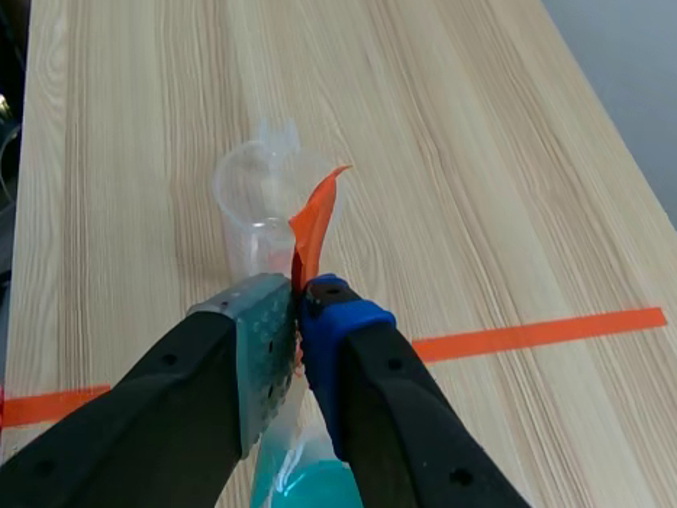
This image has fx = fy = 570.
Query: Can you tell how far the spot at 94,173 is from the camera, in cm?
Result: 50.1 centimeters
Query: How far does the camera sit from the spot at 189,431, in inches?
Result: 3.4 inches
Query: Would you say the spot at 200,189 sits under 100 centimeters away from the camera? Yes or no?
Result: Yes
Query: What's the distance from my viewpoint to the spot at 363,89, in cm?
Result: 59.6 centimeters
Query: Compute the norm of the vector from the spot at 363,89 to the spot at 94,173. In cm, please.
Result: 27.5 centimeters
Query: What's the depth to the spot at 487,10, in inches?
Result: 27.3 inches
